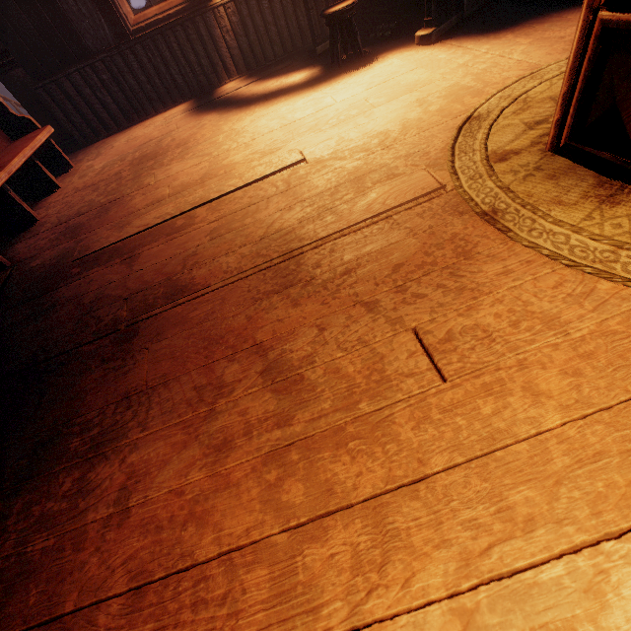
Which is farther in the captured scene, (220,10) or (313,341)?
(220,10)

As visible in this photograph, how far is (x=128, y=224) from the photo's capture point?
103 inches

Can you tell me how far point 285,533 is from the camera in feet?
3.05

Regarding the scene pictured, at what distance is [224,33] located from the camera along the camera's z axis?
175 inches

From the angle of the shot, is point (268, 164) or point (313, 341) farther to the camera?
point (268, 164)

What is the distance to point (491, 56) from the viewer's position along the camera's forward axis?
2.63 metres

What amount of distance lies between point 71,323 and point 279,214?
1.46 metres

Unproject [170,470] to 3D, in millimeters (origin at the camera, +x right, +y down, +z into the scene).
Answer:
(-535, 571, 1160)

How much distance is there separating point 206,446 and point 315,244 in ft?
3.70

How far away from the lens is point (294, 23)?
4.57m

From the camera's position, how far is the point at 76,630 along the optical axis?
0.93 meters

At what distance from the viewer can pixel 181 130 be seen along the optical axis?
395 centimetres

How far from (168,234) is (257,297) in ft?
3.87

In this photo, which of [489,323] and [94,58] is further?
[94,58]

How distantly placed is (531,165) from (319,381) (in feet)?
5.07

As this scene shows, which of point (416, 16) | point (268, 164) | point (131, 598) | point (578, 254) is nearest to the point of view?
point (131, 598)

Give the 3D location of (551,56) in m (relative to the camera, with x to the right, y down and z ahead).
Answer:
(1.74, -1.90, 2.32)

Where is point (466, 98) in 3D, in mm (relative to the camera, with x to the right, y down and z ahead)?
(1104, -1585, 2301)

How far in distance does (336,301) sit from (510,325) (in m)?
0.68

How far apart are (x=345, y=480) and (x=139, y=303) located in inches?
61.7

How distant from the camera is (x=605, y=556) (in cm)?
72

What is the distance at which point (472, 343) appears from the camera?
1128mm

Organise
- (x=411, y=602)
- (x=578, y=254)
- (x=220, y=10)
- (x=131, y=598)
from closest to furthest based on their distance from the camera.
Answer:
(x=411, y=602) < (x=131, y=598) < (x=578, y=254) < (x=220, y=10)
